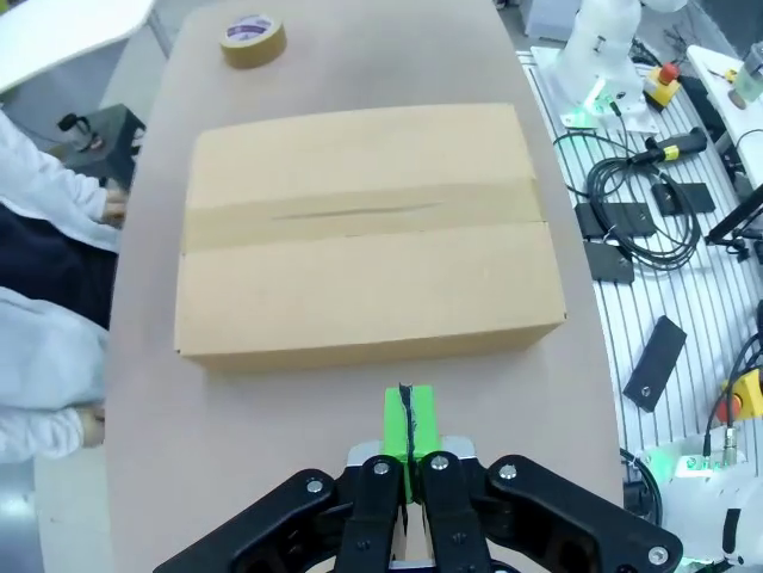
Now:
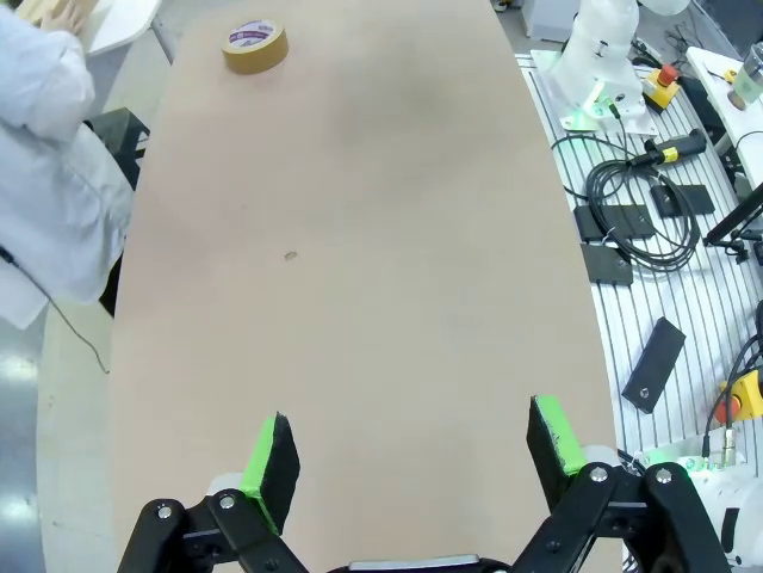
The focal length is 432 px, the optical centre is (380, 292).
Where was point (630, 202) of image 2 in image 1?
[631, 200]
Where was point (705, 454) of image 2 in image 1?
[706, 453]
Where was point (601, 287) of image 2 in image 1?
[602, 284]
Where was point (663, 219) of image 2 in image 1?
[664, 217]
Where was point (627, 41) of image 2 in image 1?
[629, 39]
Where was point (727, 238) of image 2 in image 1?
[728, 236]
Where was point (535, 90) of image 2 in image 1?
[536, 86]
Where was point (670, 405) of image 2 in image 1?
[671, 404]
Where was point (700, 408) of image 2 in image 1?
[701, 407]
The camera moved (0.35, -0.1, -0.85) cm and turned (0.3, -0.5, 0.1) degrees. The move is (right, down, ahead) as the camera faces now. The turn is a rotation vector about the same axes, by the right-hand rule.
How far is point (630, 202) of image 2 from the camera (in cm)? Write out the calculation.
Match in image 1: (631, 200)
Lens distortion: too large to triangulate
Depth ≈ 68.0 cm
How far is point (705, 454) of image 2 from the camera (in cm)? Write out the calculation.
Match in image 1: (706, 453)
Lens distortion: too large to triangulate
Depth ≈ 48.2 cm
